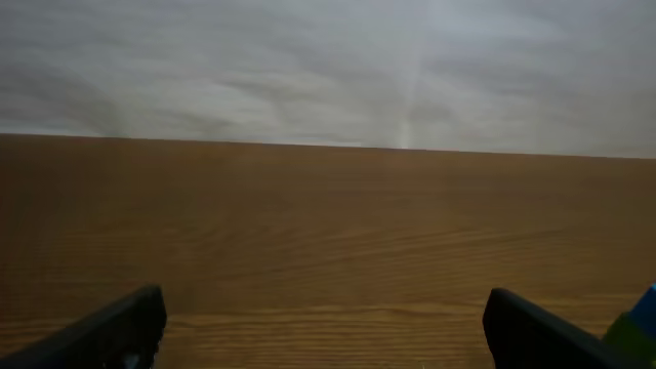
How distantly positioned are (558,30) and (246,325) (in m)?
0.707

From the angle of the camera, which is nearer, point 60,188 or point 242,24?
point 60,188

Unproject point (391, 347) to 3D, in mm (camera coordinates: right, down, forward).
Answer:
(60, 139, 282)

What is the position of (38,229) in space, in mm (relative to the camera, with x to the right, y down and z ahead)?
(-317, 49, 369)

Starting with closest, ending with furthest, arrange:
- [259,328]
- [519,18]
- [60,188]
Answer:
[259,328] → [60,188] → [519,18]

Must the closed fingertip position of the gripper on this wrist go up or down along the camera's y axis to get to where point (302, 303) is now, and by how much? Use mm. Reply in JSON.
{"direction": "down", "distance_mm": 76}

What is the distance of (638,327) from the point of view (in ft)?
0.710

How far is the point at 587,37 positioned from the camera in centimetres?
60.8

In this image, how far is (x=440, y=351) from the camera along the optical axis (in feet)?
0.928

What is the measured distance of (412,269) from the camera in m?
0.368

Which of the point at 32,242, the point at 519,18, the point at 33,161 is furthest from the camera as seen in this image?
the point at 519,18

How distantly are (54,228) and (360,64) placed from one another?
50.4cm

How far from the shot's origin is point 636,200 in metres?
0.568

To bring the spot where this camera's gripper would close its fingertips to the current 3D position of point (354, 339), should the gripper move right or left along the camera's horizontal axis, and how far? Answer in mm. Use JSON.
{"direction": "right", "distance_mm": 29}

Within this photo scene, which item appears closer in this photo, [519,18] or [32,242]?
[32,242]

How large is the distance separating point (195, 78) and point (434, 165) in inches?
17.84

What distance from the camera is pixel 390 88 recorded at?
616 mm

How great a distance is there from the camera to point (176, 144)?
59.5cm

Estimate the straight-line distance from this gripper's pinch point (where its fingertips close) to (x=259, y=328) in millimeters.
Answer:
216

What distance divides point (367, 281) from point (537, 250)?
0.238 metres

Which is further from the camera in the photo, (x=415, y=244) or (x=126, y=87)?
(x=126, y=87)

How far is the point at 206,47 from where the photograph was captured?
54.9cm

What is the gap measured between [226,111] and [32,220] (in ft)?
1.075

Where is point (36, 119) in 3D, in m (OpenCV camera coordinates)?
(-0.493, -0.114, 0.570)

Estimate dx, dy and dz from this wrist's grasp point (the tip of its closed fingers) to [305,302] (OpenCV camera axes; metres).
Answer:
(-0.014, 0.076, 0.219)

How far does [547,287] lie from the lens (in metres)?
0.362

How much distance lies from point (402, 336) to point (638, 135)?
2.643 ft
